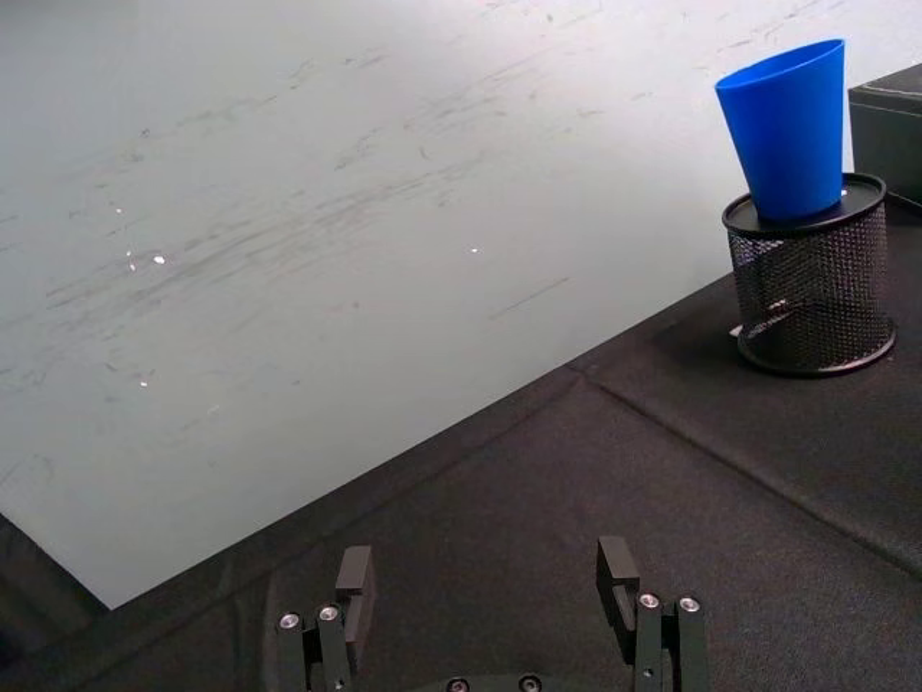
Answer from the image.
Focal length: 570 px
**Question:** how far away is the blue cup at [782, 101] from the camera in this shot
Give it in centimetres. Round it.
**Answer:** 29 centimetres

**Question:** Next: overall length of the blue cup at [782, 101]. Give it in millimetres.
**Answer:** 92 millimetres

